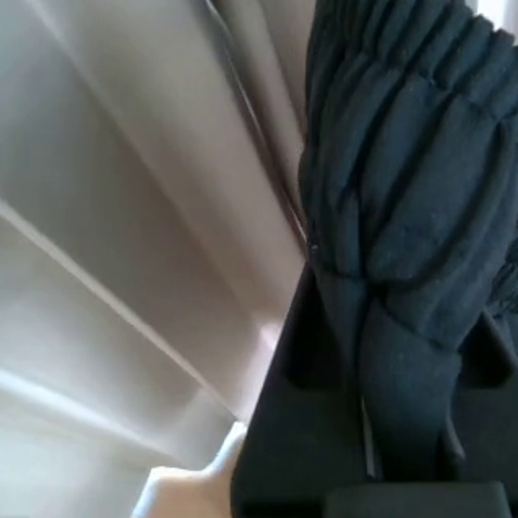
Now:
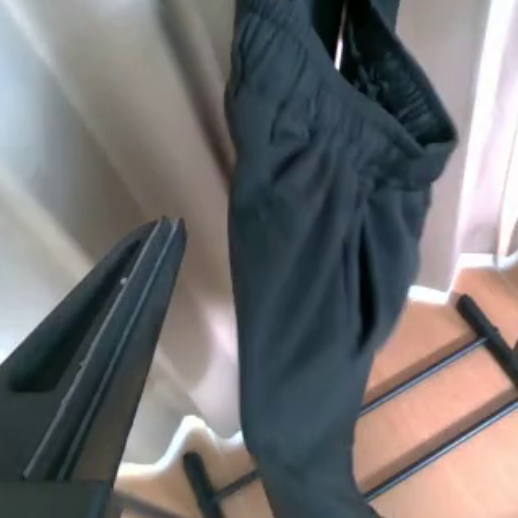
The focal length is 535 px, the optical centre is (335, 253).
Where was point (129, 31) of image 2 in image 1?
[186, 35]
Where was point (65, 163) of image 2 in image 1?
[110, 190]
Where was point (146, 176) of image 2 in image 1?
[205, 200]
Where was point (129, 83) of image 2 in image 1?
[185, 97]
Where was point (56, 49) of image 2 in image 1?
[95, 59]
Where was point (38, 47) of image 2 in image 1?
[73, 58]
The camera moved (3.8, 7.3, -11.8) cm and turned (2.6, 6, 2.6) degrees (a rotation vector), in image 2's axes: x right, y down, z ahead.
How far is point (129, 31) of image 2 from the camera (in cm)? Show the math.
In image 1: (186, 35)
Lens distortion: small
Without the rotation = (186, 35) rotated by (-2.6, -6, -2.6) degrees = (117, 64)
Disparity in y = 64 − 31 = 33 px
Pixels from centre = 64 − 253 = -189 px
Depth = (focal length × move down − pixels from centre × move ahead) ÷ disparity = (535 × 7.3 − (-189) × (-11.8)) ÷ 33 = (3905.5 − 2230.2) ÷ 33 = 1675.3 ÷ 33 = 50.8 cm
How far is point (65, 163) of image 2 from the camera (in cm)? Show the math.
In image 1: (110, 190)
Lens distortion: small
Without the rotation = (110, 190) rotated by (-2.6, -6, -2.6) degrees = (40, 224)
Disparity in y = 224 − 163 = 61 px
Pixels from centre = 224 − 253 = -29 px
Depth = (focal length × move down − pixels from centre × move ahead) ÷ disparity = (535 × 7.3 − (-29) × (-11.8)) ÷ 61 = (3905.5 − 342.2) ÷ 61 = 3563.3 ÷ 61 = 58.4 cm
